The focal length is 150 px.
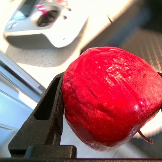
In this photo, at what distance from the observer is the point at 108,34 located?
0.807 feet

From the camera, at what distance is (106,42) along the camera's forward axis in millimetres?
246

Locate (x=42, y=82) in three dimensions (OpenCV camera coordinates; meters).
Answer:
(-0.070, 0.003, 0.276)

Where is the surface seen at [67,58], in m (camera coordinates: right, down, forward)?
(-0.025, -0.044, 0.285)

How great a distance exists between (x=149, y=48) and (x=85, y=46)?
0.363 feet

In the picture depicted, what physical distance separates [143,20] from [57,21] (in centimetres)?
16.5

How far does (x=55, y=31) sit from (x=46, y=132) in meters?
0.212

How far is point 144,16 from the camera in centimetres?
27.7

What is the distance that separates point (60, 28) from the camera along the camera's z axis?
0.825 ft

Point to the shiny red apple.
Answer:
(112,94)

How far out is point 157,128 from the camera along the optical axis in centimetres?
18.3

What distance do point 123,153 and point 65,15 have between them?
0.233 m

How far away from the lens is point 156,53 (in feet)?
0.767

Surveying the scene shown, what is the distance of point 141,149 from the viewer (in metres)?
0.178

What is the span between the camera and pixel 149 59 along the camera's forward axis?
23.3 cm
